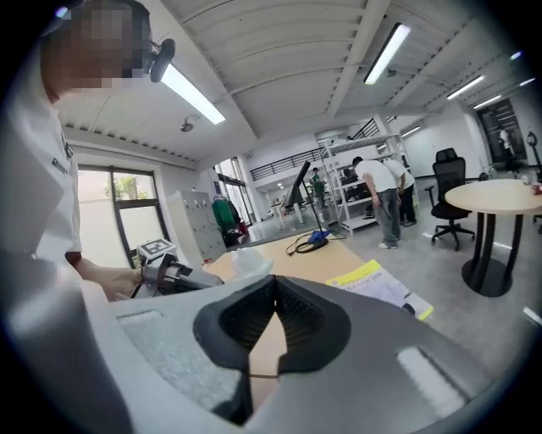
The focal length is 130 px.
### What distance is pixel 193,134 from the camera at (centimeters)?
Its depth is about 192.4 centimeters.

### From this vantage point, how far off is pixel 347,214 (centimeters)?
Pixel 347,214 sits about 219.7 centimeters away.

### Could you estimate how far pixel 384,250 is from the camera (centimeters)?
About 142.8 centimeters.

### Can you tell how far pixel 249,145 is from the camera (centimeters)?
It's 275.8 centimeters away.

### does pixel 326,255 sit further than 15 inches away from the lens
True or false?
true

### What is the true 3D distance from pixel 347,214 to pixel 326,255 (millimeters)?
Just about 1938 millimeters.

